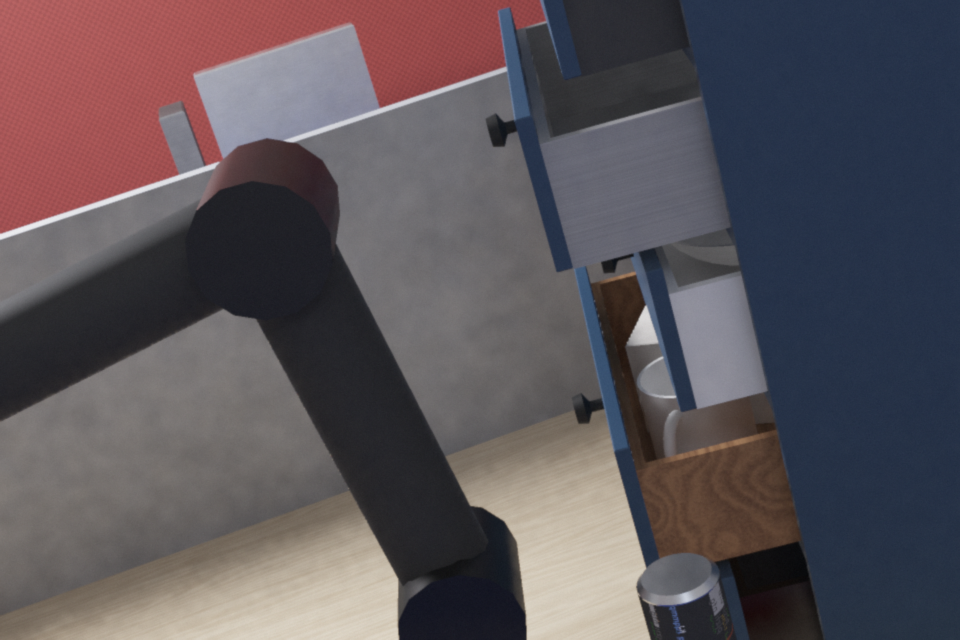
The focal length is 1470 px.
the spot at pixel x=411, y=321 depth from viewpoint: 1.7 meters.
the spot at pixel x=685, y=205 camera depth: 1.0 meters.
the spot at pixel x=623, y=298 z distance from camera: 1.4 meters.
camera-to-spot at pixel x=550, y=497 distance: 1.6 meters.
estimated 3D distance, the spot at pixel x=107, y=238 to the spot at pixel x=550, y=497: 0.5 meters.
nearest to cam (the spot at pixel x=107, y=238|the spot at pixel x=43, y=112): The spot at pixel x=107, y=238.
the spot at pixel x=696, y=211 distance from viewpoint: 1.0 meters.
